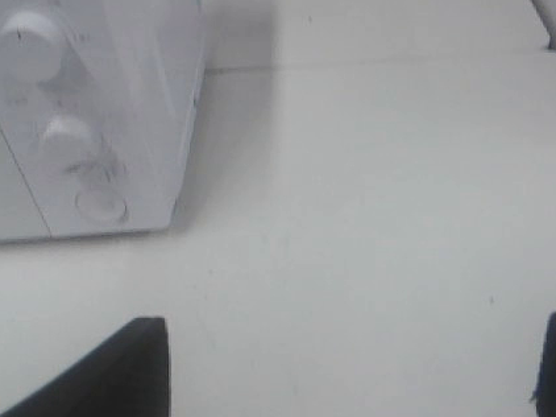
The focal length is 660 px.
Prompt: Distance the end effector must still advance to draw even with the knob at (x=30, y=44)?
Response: 301 millimetres.

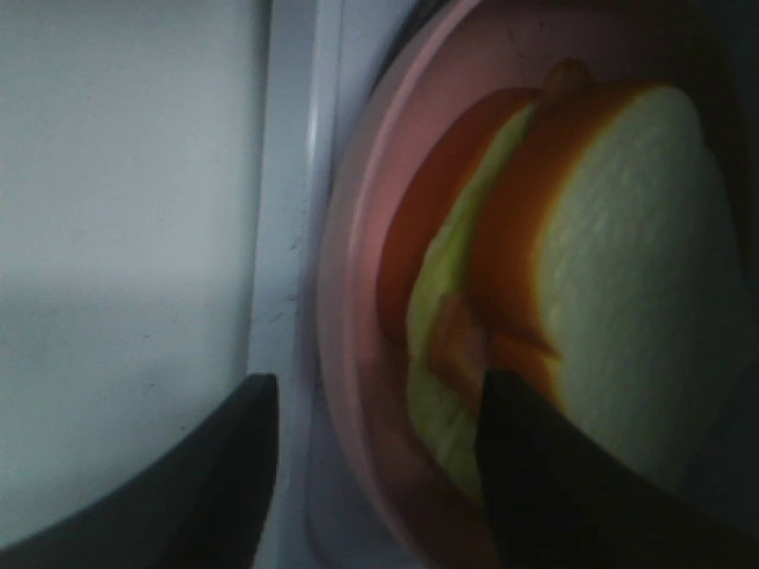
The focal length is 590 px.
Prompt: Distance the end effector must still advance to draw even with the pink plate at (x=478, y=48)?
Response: 112 millimetres.

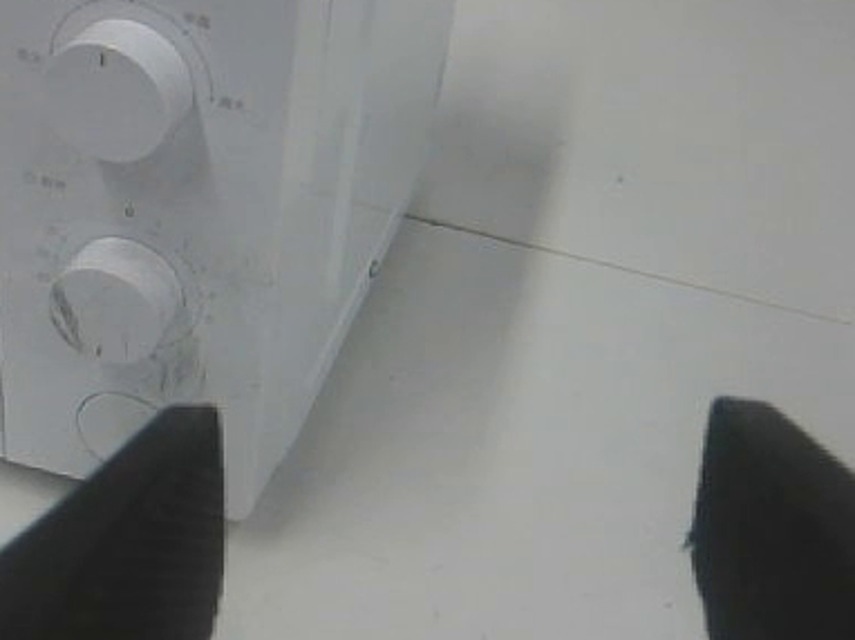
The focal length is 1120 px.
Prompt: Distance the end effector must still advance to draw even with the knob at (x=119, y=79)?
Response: 192 millimetres.

